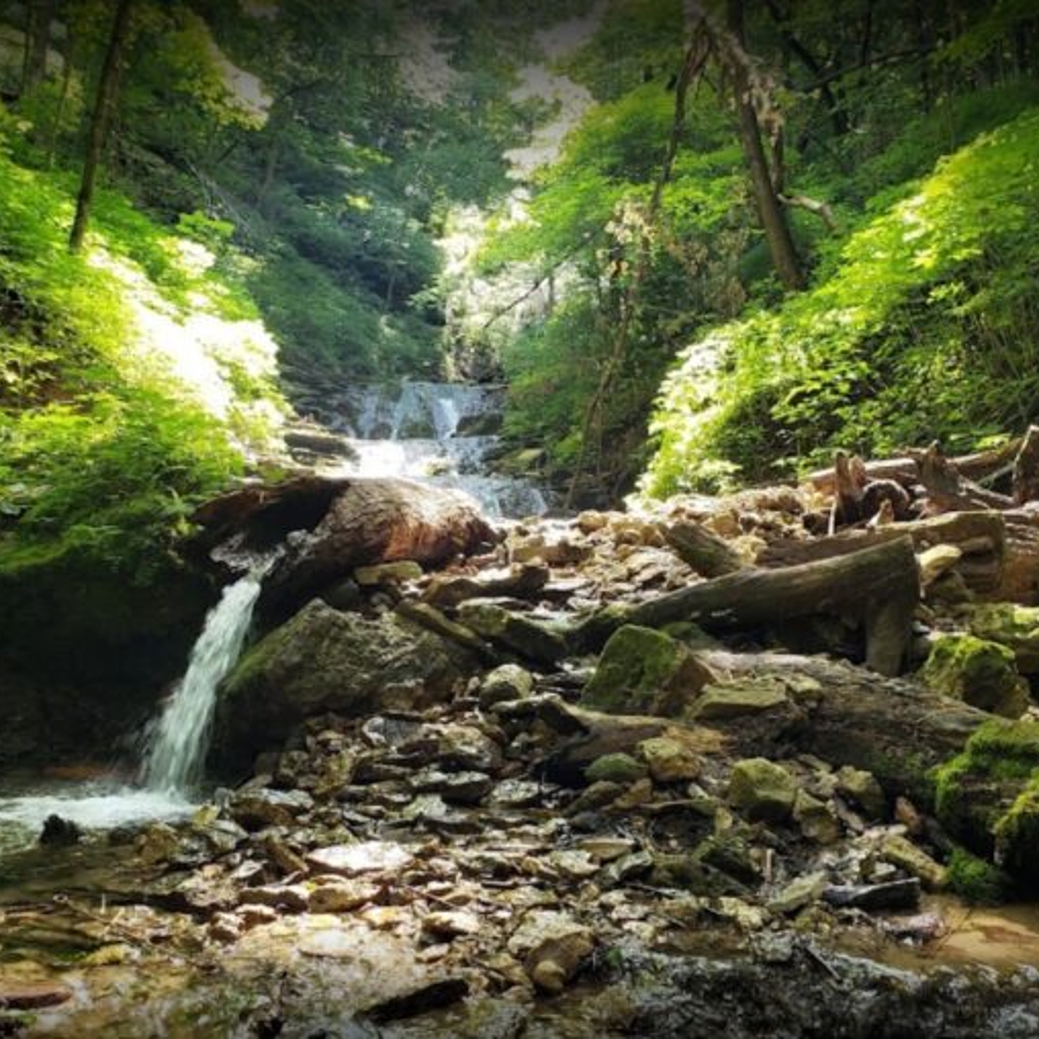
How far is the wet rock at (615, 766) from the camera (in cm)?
394.9
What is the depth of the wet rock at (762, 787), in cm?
361.8
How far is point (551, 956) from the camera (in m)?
2.605
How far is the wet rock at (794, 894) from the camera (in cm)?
297.5
